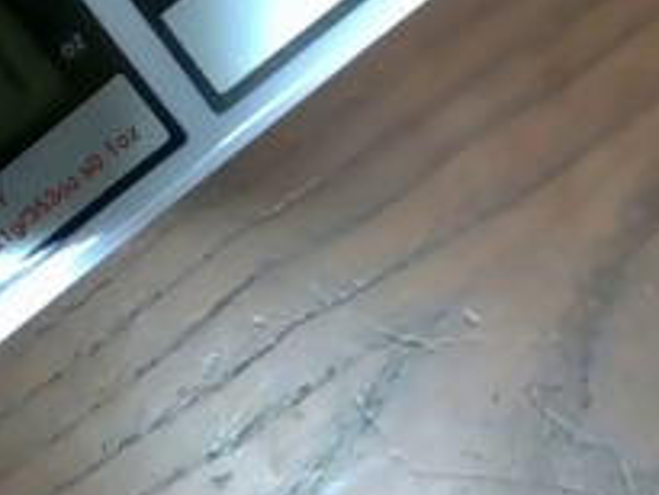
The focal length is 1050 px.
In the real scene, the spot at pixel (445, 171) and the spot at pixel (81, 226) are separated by 6.4 cm, point to point.
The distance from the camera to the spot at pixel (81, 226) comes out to 15.4 cm.
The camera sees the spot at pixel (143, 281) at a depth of 17.4 cm.
